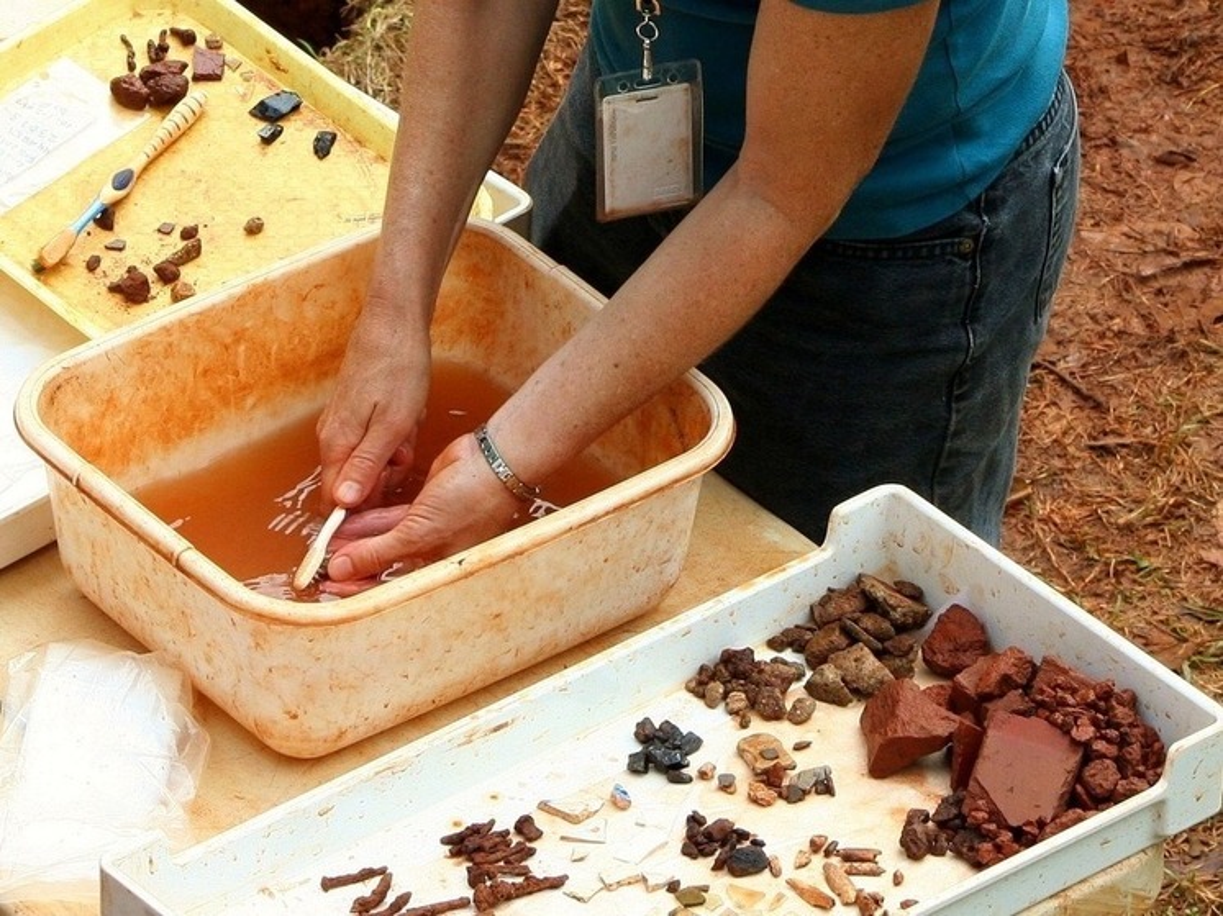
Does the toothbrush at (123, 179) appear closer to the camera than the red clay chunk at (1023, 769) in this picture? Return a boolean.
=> false
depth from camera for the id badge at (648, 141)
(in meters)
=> approximately 1.904 meters
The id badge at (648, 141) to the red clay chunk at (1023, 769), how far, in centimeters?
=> approximately 48.5 centimeters
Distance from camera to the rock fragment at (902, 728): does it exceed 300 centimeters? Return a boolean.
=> false
